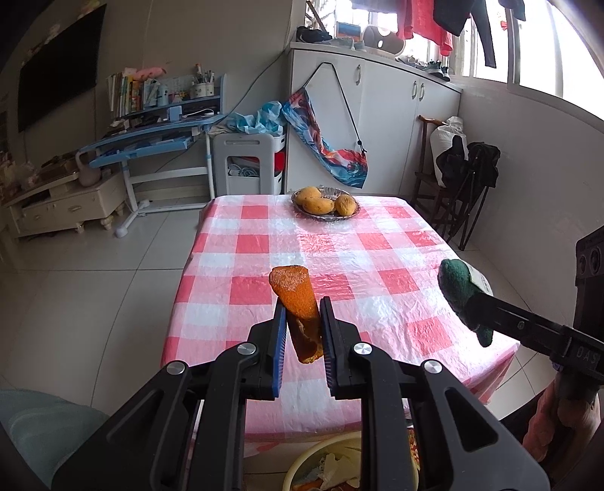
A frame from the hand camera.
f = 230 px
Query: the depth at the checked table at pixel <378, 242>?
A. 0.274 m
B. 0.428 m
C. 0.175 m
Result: B. 0.428 m
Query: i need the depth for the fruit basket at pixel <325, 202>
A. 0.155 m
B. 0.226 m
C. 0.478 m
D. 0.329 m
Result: C. 0.478 m
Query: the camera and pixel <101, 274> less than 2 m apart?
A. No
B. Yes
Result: B. Yes
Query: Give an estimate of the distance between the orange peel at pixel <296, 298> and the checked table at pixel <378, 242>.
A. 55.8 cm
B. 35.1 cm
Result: B. 35.1 cm
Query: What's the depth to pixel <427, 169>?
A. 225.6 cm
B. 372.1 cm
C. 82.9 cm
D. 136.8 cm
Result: D. 136.8 cm
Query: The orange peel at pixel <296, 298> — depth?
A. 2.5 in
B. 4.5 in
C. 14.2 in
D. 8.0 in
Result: B. 4.5 in
